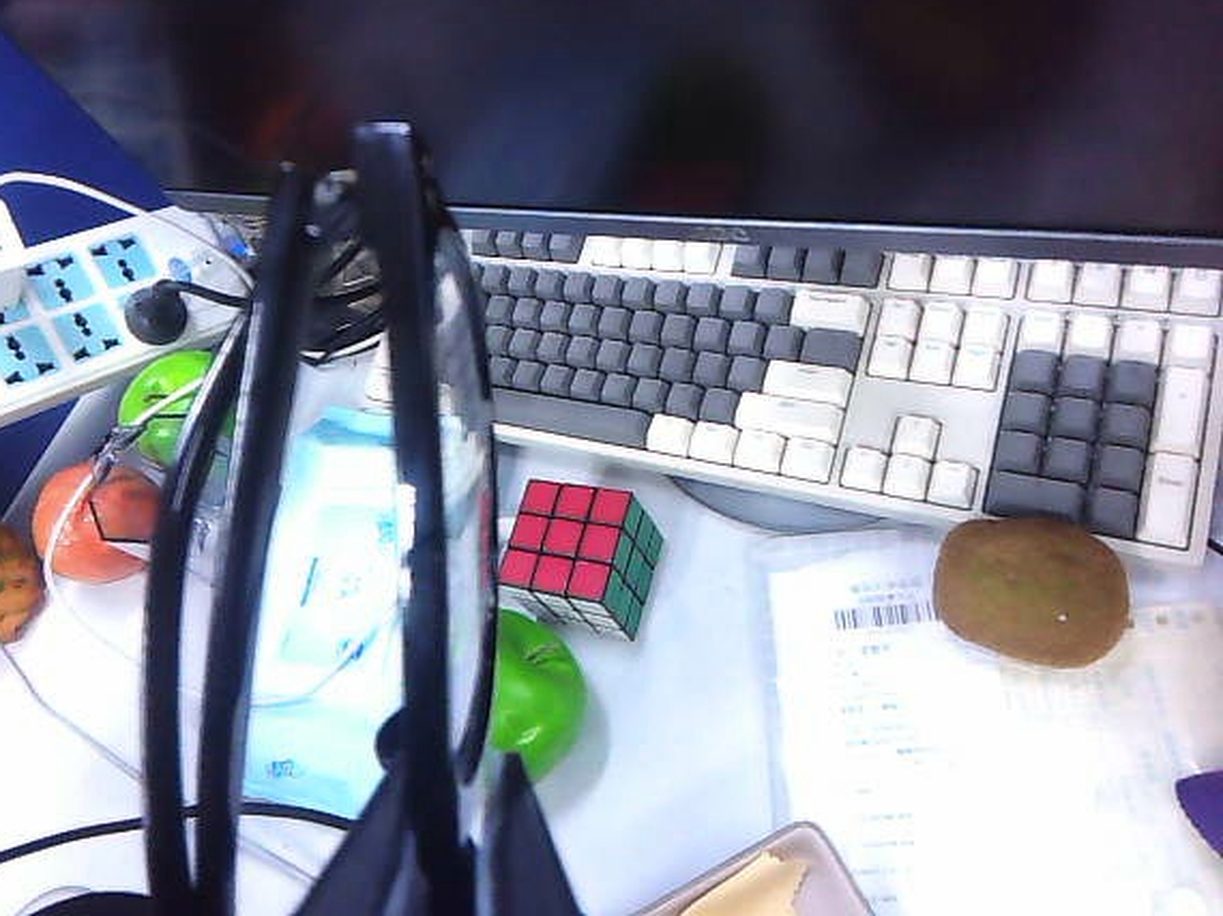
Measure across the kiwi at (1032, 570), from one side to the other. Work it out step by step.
Physical span ≈ 5.7 cm
Edges: (1032, 518), (1032, 663)
Span in the image = 663 - 518 = 145 px
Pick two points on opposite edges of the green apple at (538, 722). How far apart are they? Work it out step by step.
Physical span ≈ 6.9 cm
Edges: (534, 777), (547, 625)
Span in the image = sqrt((547 - 534)^2 + (777 - 625)^2) = 153 px
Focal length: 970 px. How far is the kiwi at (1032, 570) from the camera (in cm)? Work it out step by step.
Depth = focal length * physical span / span in the image = 970 * 5.7 / 145 = 38.1 cm
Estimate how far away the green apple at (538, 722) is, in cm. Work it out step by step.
Depth = focal length * physical span / span in the image = 970 * 6.9 / 153 = 43.7 cm
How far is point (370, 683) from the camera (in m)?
0.490
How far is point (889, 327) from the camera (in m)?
0.472
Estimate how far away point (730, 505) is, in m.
0.502
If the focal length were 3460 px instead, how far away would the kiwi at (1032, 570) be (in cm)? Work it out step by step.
Depth = focal length * physical span / span in the image = 3460 * 5.7 / 145 = 136.0 cm
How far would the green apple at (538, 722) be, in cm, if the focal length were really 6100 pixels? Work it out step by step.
Depth = focal length * physical span / span in the image = 6100 * 6.9 / 153 = 275.1 cm
